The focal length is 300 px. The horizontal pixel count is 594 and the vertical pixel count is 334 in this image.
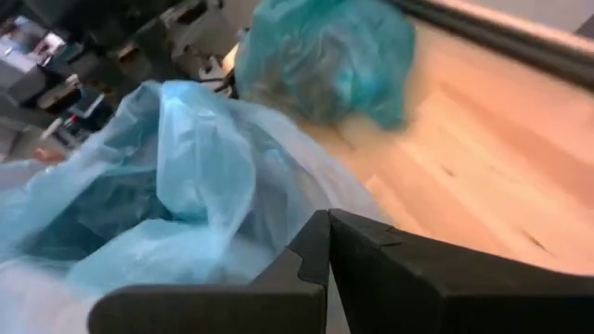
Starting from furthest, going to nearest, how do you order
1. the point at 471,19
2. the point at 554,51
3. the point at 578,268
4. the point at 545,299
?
the point at 471,19 > the point at 554,51 > the point at 578,268 > the point at 545,299

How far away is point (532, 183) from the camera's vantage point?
0.254m

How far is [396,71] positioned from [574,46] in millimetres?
152

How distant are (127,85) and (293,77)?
0.174 meters

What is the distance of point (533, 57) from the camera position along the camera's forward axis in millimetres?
290

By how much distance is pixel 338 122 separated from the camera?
16.26 inches

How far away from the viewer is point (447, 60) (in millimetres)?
352

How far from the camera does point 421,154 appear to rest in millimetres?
323

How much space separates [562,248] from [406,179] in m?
0.136

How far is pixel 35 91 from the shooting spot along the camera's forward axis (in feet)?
0.774

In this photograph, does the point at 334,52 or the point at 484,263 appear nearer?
the point at 484,263

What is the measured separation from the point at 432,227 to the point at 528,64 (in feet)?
0.626

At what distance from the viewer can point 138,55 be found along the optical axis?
0.261 metres

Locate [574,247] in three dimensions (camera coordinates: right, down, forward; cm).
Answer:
(20.6, 5.8, 22.2)

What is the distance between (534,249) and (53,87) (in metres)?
0.413

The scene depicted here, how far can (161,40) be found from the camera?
0.263 meters

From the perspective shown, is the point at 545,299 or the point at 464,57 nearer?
the point at 545,299

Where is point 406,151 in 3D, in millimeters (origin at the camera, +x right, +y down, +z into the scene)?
(121, -20, 334)

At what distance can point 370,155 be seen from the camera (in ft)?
1.184

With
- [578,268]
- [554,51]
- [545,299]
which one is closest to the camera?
[545,299]

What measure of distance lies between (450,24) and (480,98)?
0.369ft

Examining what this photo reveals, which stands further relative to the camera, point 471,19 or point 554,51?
point 471,19

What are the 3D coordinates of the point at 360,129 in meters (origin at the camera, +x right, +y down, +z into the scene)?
(0.080, -0.052, 0.387)
